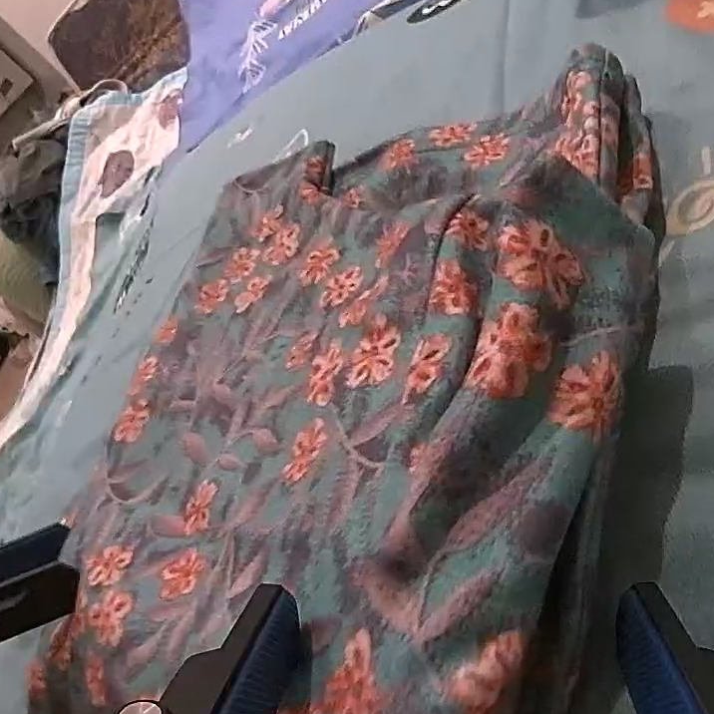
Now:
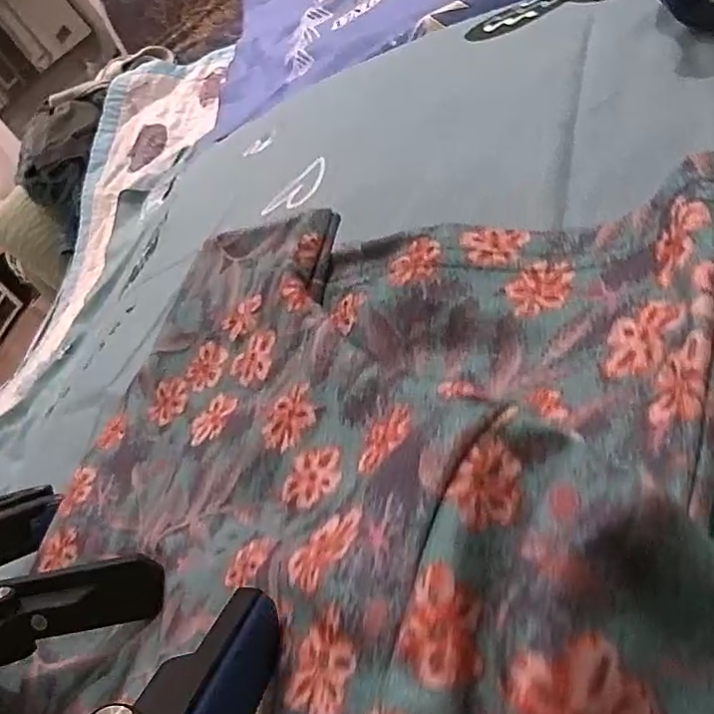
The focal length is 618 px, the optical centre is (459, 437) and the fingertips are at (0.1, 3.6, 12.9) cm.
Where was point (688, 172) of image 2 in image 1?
[575, 57]
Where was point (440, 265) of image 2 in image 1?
[416, 152]
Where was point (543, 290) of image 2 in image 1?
[490, 151]
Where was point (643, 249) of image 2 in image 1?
[553, 112]
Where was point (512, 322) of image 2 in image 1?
[471, 174]
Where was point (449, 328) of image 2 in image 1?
[428, 187]
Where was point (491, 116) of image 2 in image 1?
[439, 73]
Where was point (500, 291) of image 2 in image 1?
[460, 159]
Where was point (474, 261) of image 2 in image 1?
[439, 145]
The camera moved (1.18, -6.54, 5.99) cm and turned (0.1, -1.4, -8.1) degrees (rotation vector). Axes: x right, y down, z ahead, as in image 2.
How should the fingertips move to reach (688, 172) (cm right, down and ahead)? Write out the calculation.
Same point in image 1: (575, 57)
Lens distortion: too large to triangulate
Depth ≈ 11.9 cm
Right of the camera ≈ 5.0 cm
Down from the camera ≈ -5.8 cm
From the fingertips = (right, down, depth) − fingertips = (5.0, -5.8, 11.9) − (0.1, 3.6, 12.9) = (4.9, -9.4, -1.0) cm
Would closing now pinch that exact spot? no
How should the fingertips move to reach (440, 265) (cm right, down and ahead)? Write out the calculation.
Same point in image 1: (416, 152)
Lens distortion: too large to triangulate
Depth ≈ 16.0 cm
Right of the camera = (x − centre x) × depth / focal length = (440 − 459) × 16.0 / 618 = -0.5 cm
Down from the camera = (y − centre y) × depth / focal length = (265 − 437) × 16.0 / 618 = -4.5 cm
From the fingertips = (right, down, depth) − fingertips = (-0.5, -4.5, 16.0) − (0.1, 3.6, 12.9) = (-0.6, -8.1, 3.1) cm
Would closing now pinch that exact spot? no
